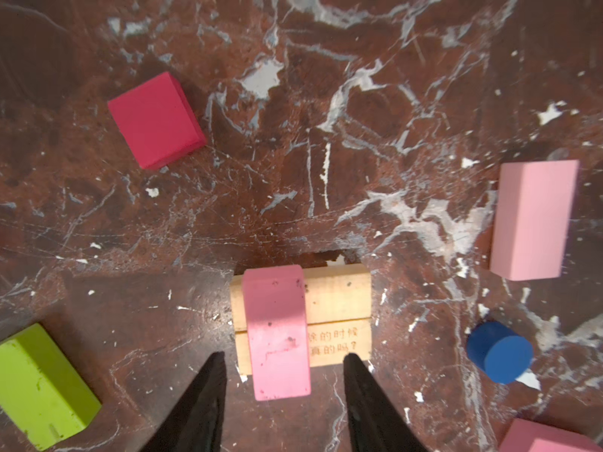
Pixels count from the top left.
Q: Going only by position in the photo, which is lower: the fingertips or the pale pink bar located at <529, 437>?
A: In the photo, the pale pink bar located at <529, 437> appears lower than the fingertips.
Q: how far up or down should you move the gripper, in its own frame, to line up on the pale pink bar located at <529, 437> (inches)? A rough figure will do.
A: Move the gripper 4 inches down.
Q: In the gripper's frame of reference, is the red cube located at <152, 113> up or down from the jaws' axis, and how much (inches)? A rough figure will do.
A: Shift 3 inches up.
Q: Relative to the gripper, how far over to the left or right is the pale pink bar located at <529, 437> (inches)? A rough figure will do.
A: Looks like 6 inches right.
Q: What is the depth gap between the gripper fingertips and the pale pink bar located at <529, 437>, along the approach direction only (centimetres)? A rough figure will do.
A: Estimated 3 centimetres.
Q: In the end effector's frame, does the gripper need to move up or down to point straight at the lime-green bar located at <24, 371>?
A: Go down.
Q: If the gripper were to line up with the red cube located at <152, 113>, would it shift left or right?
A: Confirmed: left.
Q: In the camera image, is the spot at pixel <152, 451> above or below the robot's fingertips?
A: In the camera image, the spot at pixel <152, 451> is below the robot's fingertips.
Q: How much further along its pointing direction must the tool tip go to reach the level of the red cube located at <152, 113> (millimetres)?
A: 61 millimetres.
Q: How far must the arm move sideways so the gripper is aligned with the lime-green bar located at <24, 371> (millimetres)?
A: Just about 137 millimetres left.
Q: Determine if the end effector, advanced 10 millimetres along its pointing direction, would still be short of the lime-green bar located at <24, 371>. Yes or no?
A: yes
